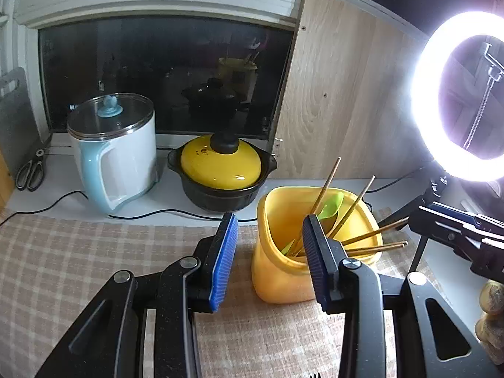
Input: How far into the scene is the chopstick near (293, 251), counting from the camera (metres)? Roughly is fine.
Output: 0.30 metres
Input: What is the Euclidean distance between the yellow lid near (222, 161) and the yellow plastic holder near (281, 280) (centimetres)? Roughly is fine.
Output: 21 centimetres
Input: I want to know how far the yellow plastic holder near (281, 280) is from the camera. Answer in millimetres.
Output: 220 millimetres
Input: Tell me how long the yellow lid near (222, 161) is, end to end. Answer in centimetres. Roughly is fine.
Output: 14 centimetres
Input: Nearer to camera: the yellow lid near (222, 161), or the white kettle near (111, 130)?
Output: the white kettle
